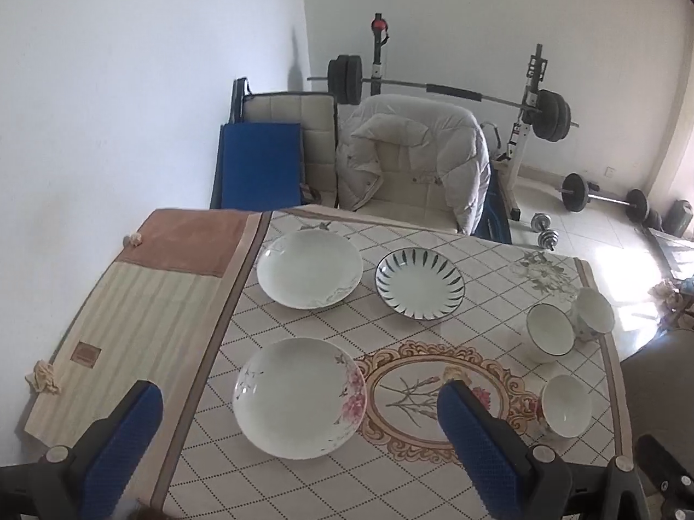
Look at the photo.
Input: Width of the plain white plate located at [308, 268] greater than 10 cm? (Y/N)
Output: Y
Input: how far apart the striped mat located at [143, 317] and the pink-flowered plate located at [299, 398]
I need it in cm.
Output: Looks like 36.6 cm.
